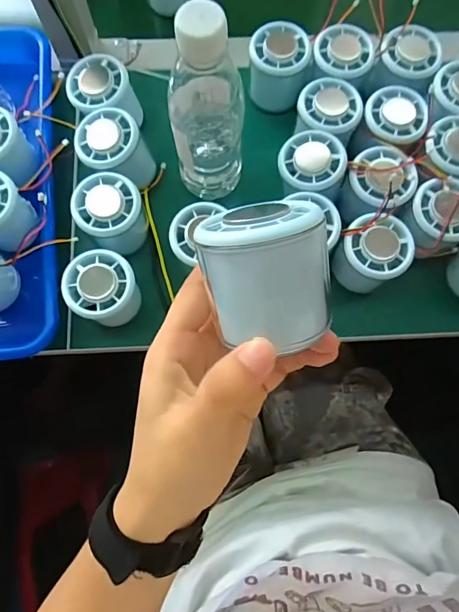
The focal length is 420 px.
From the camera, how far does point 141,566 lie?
220 mm

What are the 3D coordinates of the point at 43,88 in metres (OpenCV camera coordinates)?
(-0.178, -0.208, 0.403)

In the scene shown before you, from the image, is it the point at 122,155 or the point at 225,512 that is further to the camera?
the point at 225,512

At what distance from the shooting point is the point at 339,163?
1.174 feet

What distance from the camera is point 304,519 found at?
1.320 feet

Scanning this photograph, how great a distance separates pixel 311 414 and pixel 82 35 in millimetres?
492

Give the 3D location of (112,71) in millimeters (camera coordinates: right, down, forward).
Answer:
(-106, -212, 380)

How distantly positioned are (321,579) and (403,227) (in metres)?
0.291

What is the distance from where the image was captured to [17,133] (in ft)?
1.194

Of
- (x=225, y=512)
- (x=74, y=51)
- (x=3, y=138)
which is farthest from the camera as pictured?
(x=225, y=512)

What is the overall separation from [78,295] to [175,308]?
0.151 meters

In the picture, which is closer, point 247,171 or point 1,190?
point 1,190

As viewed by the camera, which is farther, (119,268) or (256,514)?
(256,514)

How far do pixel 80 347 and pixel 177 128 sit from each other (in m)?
0.211

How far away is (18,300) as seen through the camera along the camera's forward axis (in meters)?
0.402

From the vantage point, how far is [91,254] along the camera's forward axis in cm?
34.4

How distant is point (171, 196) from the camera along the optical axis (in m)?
0.419

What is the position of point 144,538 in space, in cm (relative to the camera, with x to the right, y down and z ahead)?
(-4.3, 11.9, 21.4)

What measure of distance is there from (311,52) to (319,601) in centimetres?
45.7

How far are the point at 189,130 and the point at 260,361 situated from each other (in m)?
0.264

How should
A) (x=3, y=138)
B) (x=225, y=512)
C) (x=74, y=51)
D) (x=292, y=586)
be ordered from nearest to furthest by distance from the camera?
(x=292, y=586)
(x=3, y=138)
(x=74, y=51)
(x=225, y=512)

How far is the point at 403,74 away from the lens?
0.392 m

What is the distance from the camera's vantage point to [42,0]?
1.227 feet
